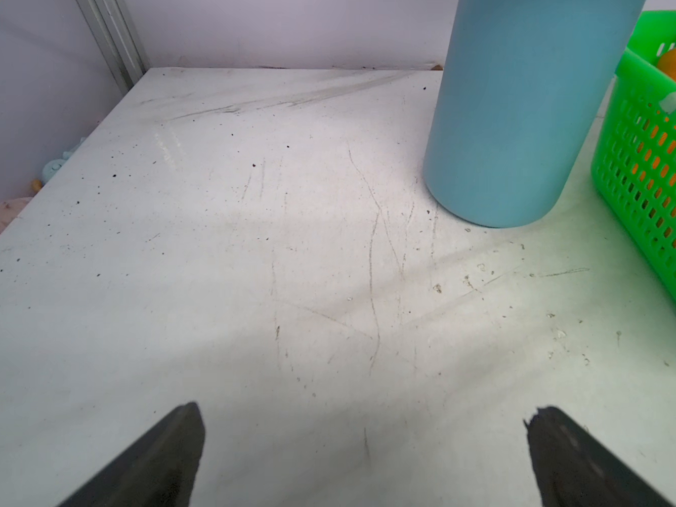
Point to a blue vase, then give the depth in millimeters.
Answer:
(523, 91), 156 millimeters

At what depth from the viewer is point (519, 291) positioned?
0.639ft

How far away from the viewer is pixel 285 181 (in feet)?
0.903

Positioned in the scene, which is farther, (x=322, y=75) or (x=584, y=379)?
(x=322, y=75)

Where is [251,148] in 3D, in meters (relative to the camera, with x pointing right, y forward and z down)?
(-0.075, 0.307, -0.088)

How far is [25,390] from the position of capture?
190mm

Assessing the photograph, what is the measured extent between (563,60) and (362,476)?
19.7 cm

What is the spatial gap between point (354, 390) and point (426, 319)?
5.4cm

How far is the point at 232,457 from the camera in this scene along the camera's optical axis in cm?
16.0

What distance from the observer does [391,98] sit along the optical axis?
342mm

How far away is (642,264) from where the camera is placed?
199 millimetres

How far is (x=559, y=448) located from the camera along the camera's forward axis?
8.5 cm

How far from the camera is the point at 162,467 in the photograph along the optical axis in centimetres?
8.2

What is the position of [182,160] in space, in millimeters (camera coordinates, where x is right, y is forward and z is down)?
(-131, 303, -75)

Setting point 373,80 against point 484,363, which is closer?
point 484,363

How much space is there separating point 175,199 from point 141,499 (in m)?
0.229

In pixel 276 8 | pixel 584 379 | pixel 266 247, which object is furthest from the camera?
pixel 276 8

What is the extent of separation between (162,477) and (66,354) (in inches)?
6.13
